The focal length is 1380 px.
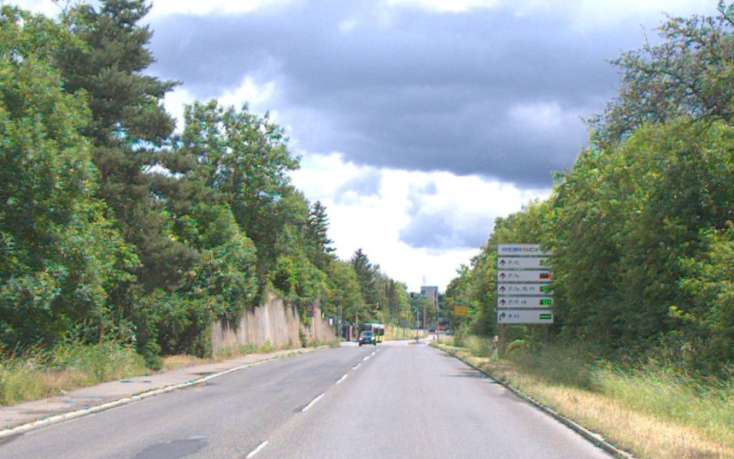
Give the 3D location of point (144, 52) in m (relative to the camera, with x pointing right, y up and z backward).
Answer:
(-7.13, 5.40, -45.35)

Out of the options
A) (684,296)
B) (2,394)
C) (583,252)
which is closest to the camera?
(2,394)

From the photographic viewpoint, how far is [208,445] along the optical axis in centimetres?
1785

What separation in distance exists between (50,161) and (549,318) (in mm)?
33144

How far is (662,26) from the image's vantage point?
4413cm

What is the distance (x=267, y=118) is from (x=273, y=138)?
108 centimetres

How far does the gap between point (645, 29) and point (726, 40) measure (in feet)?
8.36

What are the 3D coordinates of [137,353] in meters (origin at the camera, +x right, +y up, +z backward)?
(-7.07, -3.67, -42.96)

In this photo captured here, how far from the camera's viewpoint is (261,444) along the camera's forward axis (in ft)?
56.7

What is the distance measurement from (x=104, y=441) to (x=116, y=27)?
28.5m

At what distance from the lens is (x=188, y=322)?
180 feet

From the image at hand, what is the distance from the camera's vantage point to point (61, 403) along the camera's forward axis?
29.6 meters

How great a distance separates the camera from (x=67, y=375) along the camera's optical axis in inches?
1331

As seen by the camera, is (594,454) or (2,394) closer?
(594,454)

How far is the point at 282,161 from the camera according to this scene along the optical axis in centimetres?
7613

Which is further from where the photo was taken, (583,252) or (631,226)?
(583,252)

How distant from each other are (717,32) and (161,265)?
19.9 m

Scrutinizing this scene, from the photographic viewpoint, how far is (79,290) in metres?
33.9

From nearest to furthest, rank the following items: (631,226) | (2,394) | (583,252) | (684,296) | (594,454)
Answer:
(594,454)
(2,394)
(684,296)
(631,226)
(583,252)

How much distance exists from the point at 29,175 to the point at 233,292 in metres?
31.4

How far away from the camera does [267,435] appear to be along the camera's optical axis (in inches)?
742

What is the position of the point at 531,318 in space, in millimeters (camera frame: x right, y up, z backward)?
(7283, -3732, -60585)
